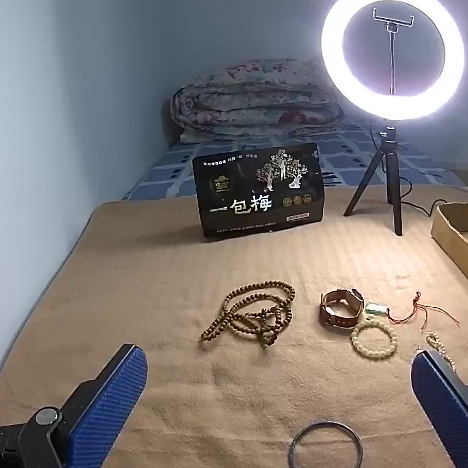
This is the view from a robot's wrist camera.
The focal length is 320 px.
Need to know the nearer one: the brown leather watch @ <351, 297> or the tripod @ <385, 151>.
brown leather watch
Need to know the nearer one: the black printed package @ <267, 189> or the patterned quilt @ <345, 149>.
black printed package
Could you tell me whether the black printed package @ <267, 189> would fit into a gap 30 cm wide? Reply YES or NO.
YES
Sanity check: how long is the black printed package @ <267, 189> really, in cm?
23.5
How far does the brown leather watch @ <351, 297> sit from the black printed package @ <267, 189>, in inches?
10.3
